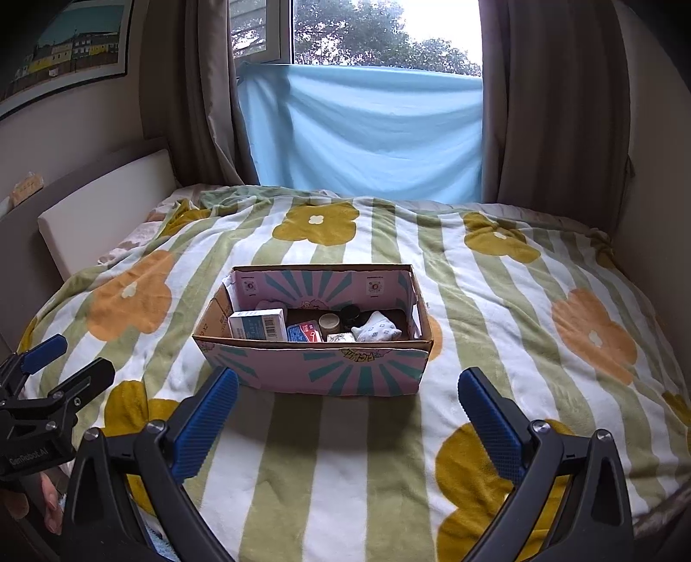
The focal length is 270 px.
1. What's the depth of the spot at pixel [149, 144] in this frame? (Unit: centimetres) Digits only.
78.6
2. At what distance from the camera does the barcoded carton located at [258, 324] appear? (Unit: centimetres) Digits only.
38.5
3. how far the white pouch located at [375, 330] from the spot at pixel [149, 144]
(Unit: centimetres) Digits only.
123.0
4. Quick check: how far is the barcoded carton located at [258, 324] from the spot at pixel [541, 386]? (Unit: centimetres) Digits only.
45.8
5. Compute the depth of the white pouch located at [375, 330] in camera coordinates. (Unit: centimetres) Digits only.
39.3
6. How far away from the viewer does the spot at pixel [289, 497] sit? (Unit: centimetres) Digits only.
25.1
